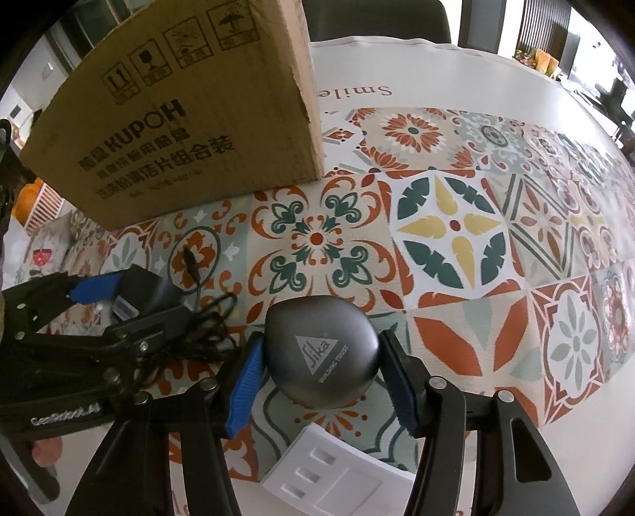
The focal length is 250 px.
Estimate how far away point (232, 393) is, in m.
0.072
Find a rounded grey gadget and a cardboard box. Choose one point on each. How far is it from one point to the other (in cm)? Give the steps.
Rounded grey gadget: at (320, 343), depth ~ 10.2 cm
Cardboard box: at (195, 104), depth ~ 9.0 cm
Gap across the image ~ 13.2 cm
Depth gap = 10.2 - 9.0 = 1.2 cm
Straight-line distance = sqrt(gap across the image**2 + depth gap**2) = sqrt(13.2**2 + 1.2**2) = 13.3 cm
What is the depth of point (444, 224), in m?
0.143
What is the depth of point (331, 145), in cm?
18.0
